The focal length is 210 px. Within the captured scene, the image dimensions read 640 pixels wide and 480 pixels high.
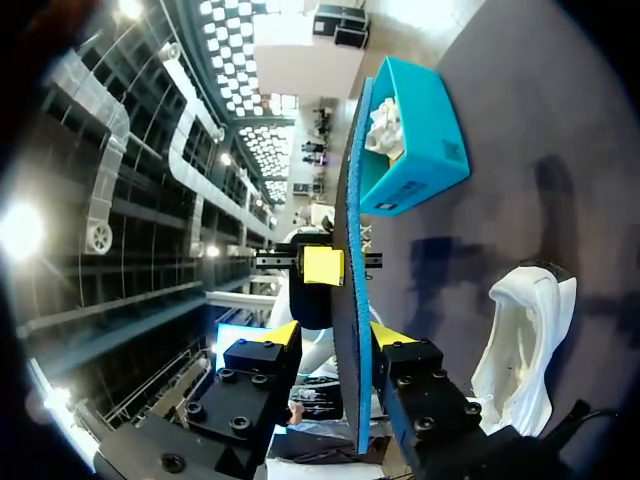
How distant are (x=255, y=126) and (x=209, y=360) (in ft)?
28.684

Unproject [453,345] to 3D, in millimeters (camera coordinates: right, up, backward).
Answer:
(233, -195, -331)

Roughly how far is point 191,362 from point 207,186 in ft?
19.314

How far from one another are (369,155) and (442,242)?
417 mm

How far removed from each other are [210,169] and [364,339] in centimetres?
787.3

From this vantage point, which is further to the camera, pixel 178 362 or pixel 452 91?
pixel 178 362

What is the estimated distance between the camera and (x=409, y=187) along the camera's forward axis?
40.4 centimetres

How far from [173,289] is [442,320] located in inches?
270.10

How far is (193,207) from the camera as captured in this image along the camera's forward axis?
562.0 centimetres

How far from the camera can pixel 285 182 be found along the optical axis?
302.44 inches

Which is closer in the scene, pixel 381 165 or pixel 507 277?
pixel 507 277

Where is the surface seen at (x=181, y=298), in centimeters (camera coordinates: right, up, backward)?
(-481.6, -165.9, -521.6)

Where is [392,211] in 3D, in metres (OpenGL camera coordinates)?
(0.171, 0.101, -0.595)

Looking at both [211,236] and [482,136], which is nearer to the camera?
[482,136]

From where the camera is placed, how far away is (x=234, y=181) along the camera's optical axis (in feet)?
24.017

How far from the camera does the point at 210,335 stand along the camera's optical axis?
6036 millimetres

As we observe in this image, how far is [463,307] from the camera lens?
0.324 m

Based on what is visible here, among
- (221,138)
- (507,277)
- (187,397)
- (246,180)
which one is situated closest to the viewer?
(507,277)

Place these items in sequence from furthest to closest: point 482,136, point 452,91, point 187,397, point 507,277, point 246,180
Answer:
point 246,180, point 187,397, point 452,91, point 482,136, point 507,277

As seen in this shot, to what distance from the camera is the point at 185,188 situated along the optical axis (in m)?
5.073

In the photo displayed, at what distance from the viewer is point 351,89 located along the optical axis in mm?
4543

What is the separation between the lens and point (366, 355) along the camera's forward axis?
83mm

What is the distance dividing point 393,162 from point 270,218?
7.678 meters
